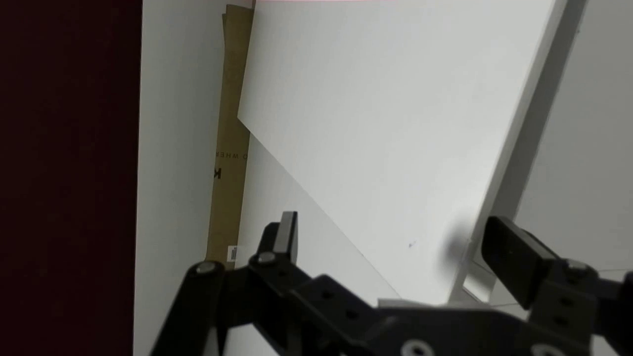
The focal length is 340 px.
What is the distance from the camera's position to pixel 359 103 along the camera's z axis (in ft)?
0.877

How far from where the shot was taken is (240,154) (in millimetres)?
902

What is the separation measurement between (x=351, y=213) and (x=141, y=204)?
1.204 meters

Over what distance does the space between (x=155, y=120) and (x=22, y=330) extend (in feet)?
3.520

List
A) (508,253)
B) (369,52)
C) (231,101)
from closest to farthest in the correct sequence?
(508,253) < (369,52) < (231,101)

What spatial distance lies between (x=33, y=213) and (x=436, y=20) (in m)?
1.584

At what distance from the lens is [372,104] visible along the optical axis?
24.9cm

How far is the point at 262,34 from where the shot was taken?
0.659m

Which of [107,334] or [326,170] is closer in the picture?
[326,170]

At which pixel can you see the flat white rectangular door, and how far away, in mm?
[395,108], 221 mm

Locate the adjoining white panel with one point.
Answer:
(322,242)

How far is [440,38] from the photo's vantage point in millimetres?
190

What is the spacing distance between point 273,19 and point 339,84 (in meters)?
0.358

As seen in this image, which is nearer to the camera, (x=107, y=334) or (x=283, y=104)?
(x=283, y=104)

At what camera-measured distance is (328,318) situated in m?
0.081

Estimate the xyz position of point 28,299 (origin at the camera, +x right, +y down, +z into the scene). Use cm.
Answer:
(-114.1, 49.2, 136.7)

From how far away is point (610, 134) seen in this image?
0.606ft

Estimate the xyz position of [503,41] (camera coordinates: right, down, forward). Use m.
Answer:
(0.086, -0.061, 0.152)

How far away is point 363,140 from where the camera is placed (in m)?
0.254
